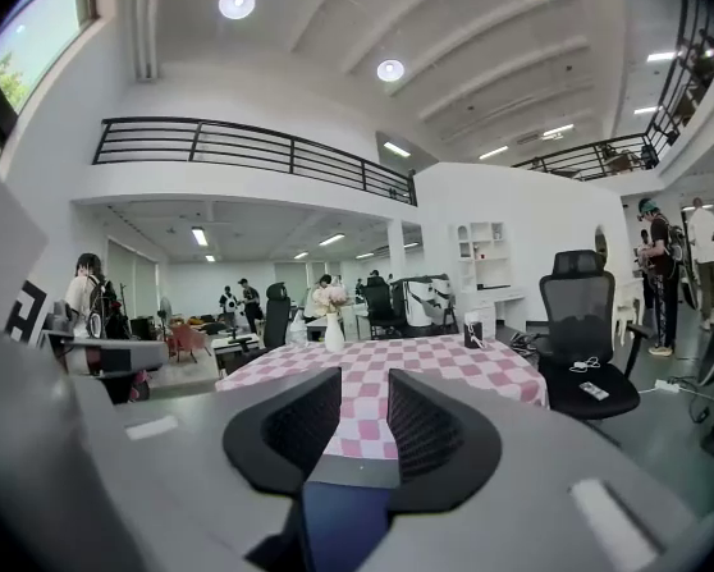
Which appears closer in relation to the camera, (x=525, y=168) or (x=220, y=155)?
(x=220, y=155)

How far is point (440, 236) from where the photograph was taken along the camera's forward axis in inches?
144.70

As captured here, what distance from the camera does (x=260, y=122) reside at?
248.4 cm

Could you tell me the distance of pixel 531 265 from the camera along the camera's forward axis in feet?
8.04

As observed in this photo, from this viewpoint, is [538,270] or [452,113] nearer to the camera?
[538,270]

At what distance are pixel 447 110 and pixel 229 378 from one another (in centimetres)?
685.8

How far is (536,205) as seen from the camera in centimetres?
227.7

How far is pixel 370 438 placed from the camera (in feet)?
1.69

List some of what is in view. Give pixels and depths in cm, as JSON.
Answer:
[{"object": "table", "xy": [431, 360], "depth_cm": 73.0}]

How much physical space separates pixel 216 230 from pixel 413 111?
613.2 centimetres

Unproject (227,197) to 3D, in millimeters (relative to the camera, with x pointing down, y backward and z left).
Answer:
(-1140, -2133, 1718)

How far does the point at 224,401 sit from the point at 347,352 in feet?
3.07

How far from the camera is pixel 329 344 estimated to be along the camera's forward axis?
98.6cm

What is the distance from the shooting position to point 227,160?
2.25 m

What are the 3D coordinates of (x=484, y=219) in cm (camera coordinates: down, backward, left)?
(-118.6, -295.3, -228.6)

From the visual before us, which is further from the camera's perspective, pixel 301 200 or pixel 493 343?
pixel 301 200

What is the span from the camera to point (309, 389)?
0.08 m

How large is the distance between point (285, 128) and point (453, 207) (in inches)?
137.47
